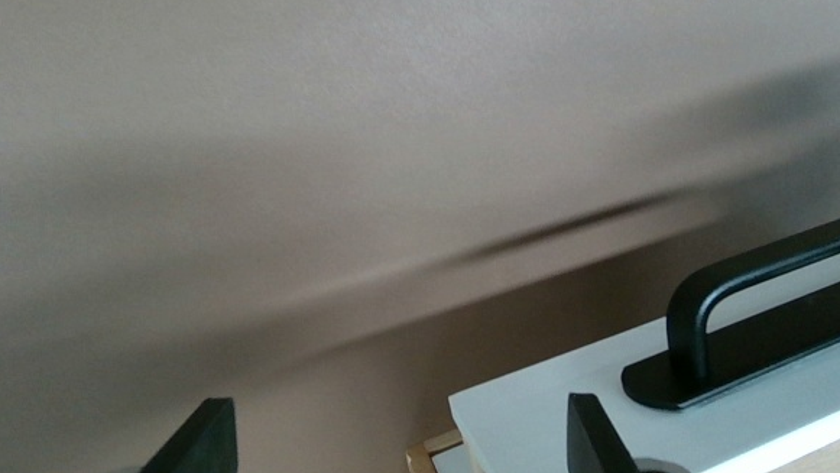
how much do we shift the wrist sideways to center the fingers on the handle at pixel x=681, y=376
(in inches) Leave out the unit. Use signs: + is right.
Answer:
4.1
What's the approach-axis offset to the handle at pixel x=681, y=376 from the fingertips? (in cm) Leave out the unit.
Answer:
5.3
